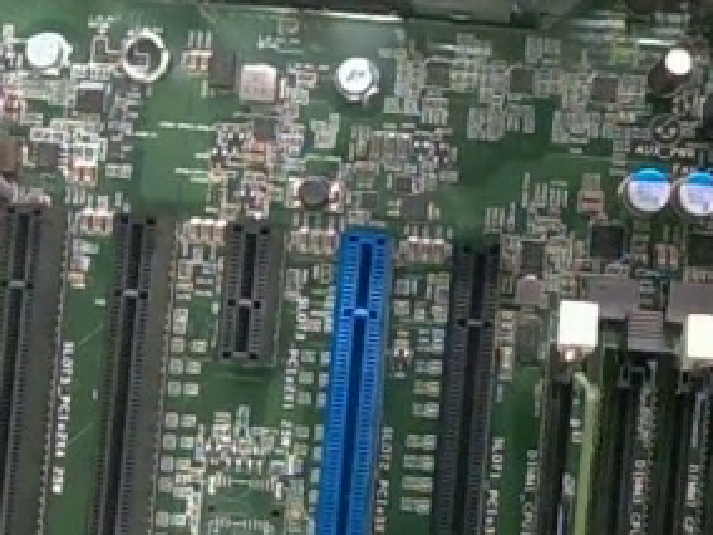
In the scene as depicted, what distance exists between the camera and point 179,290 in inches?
7.56

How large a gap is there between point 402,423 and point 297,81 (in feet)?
0.221

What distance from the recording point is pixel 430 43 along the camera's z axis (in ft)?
0.621

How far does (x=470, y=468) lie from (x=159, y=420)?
0.059 m

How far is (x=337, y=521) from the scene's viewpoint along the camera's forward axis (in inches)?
6.99

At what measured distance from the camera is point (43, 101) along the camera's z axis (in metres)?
0.198

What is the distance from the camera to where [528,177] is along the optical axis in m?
0.185

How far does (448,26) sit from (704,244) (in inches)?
2.51

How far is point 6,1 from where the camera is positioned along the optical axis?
0.200 metres

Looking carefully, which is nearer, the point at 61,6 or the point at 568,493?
the point at 568,493

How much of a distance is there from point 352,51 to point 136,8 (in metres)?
0.042

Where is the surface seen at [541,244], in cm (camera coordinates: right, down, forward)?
(3.5, -0.4, 18.4)

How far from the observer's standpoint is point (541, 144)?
18.6cm

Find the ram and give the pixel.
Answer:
(583, 508)

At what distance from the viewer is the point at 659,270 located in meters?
0.181

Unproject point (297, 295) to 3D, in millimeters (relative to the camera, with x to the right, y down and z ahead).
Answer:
(-11, 5, 189)
